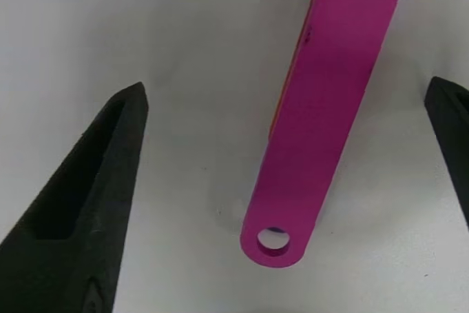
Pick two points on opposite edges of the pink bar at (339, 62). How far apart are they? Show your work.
True size ≈ 2.1 cm
Endpoints: (296, 47), (371, 74)
Apparent size = √((371 − 296)² + (74 − 47)²) = 80 px
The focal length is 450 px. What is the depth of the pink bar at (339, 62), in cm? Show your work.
Distance from the camera = focal length × true size ÷ apparent size = 450 × 2.1 ÷ 80 = 11.8 cm
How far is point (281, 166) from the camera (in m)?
0.124
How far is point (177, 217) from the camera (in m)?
0.144
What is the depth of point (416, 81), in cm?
12.5
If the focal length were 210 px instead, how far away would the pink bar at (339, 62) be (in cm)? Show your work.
Distance from the camera = focal length × true size ÷ apparent size = 210 × 2.1 ÷ 80 = 5.5 cm
